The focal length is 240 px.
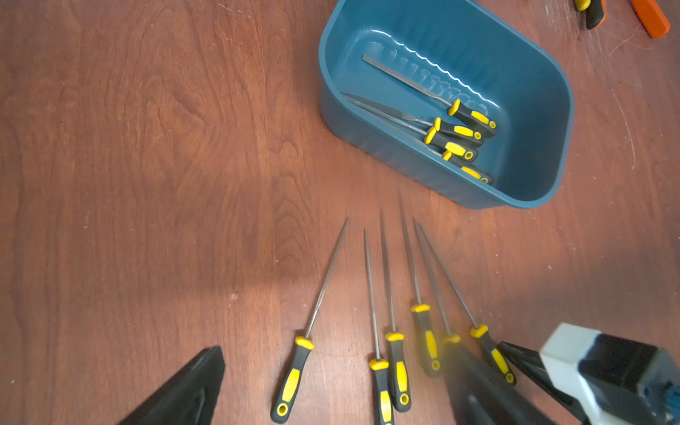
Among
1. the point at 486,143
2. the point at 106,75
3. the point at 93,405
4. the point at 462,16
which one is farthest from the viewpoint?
the point at 486,143

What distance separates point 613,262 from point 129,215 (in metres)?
0.546

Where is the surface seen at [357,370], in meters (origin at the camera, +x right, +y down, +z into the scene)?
(0.021, 0.135, 0.222)

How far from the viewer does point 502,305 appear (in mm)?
262

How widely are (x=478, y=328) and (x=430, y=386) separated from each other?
2.88 inches

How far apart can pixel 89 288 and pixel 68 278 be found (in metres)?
0.017

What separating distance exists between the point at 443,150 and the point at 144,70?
0.311 meters

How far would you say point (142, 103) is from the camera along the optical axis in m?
0.219

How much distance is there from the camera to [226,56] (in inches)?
9.51

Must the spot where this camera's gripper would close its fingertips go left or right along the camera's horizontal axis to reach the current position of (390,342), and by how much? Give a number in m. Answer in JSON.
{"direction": "right", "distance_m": 0.051}

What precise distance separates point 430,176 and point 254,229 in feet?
0.575

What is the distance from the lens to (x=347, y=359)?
221 mm

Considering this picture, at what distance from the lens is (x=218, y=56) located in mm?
240

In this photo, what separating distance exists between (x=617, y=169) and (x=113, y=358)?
1.992 ft

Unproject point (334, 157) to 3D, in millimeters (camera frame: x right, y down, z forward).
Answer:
(-1, -58, 248)

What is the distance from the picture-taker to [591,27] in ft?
1.148

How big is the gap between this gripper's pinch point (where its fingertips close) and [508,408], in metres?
0.056

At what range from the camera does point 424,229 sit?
257 mm

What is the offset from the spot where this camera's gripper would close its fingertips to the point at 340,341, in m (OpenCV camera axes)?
(0.004, 0.059, 0.127)

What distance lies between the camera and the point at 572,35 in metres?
0.354

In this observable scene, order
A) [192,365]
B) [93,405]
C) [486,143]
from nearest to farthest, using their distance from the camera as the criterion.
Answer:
[192,365] → [93,405] → [486,143]

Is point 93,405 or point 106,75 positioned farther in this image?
point 106,75

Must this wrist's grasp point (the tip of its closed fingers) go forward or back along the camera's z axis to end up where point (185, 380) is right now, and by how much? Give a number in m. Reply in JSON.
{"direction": "back", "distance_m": 0.027}

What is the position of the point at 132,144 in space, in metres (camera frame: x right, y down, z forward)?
(-0.181, -0.060, 0.212)

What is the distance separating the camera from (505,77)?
274mm

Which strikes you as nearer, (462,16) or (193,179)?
(193,179)

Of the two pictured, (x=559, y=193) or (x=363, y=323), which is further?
(x=559, y=193)
